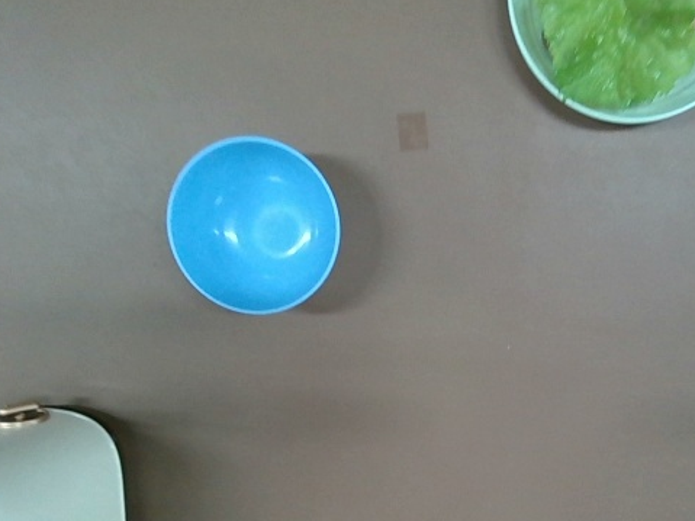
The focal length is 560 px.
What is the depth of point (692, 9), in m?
0.403
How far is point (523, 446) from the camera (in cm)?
51.9
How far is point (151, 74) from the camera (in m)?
0.463
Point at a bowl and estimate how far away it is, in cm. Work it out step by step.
Location: (253, 211)
Edge pixels: (253, 137), (253, 314)
Size in the image = 314 - 137 = 177 px
Physical size ~ 13.6 cm
Depth = focal length * physical size / size in the image = 560 * 13.6 / 177 = 43.0 cm
